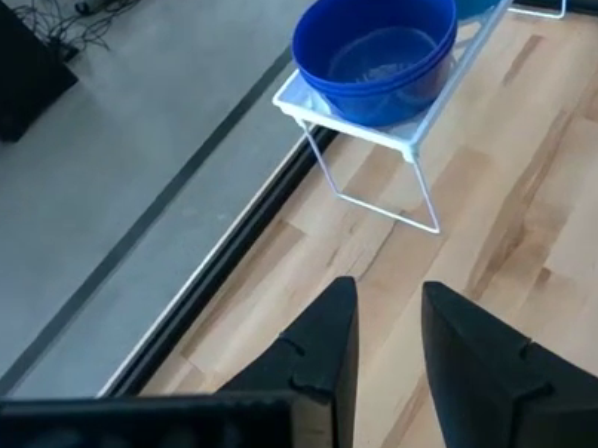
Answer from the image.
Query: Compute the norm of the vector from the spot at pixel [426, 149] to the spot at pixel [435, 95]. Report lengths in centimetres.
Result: 17.8 centimetres.
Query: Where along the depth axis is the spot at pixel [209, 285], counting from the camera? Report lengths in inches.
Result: 20.2 inches.
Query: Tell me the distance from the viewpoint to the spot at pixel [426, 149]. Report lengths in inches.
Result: 20.3 inches.
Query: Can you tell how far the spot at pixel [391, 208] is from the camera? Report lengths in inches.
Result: 19.4 inches.
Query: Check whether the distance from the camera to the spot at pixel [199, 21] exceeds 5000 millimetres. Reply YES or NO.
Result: NO.
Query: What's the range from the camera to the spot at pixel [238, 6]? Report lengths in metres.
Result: 2.425 metres.
